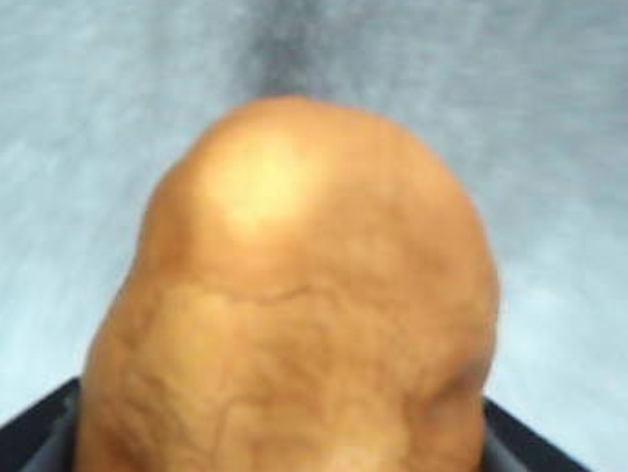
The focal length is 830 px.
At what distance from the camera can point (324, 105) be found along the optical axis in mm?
102

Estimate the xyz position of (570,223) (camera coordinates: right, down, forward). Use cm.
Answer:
(5.4, -0.3, 17.7)

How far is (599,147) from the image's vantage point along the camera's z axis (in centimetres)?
17.3

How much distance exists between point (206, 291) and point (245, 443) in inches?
0.65

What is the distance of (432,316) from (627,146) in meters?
0.098

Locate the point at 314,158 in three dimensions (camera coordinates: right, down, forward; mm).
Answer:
(0, -9, 93)

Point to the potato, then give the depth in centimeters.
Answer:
(291, 388), 8.6 centimeters

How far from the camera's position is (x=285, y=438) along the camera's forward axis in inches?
3.37

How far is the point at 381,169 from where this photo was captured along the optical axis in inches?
3.75

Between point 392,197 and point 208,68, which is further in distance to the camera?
point 208,68

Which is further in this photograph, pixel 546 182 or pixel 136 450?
pixel 546 182

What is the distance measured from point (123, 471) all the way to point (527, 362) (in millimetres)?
116

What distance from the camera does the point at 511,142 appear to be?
173 mm

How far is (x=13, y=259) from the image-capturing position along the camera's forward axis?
180mm

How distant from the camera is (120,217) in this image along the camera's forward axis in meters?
0.178

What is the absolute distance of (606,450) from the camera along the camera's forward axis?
190 millimetres

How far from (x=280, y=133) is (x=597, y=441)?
0.130 meters
